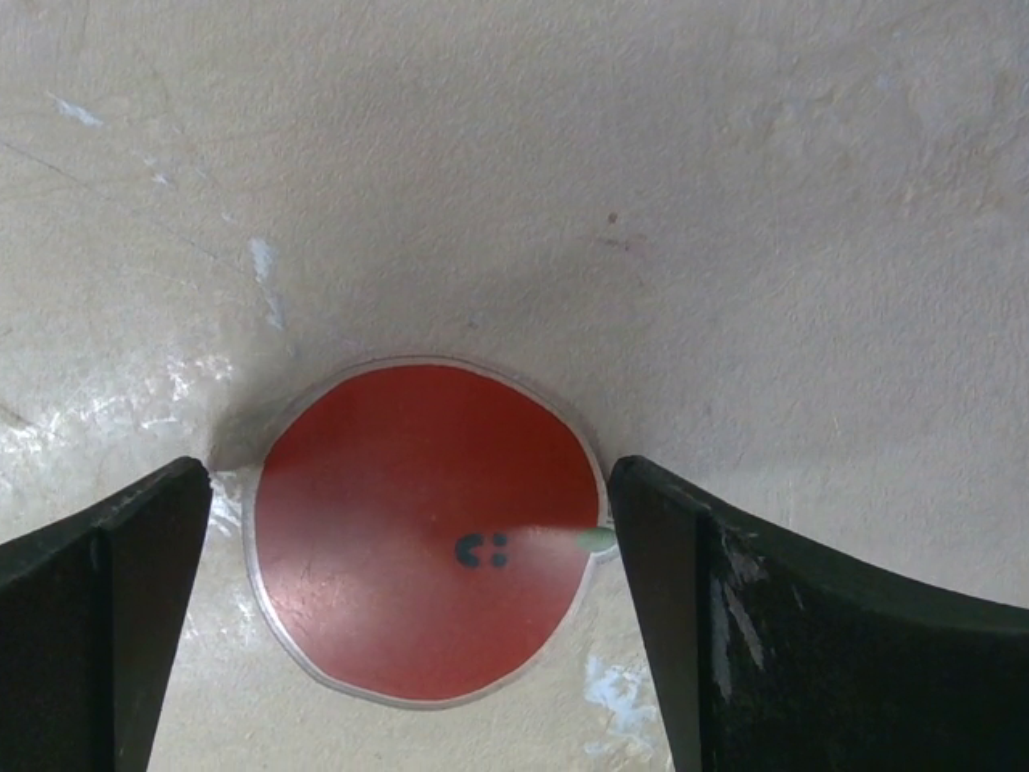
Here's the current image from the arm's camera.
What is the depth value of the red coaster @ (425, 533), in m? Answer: 0.155 m.
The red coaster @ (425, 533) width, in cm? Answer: 7.6 cm.
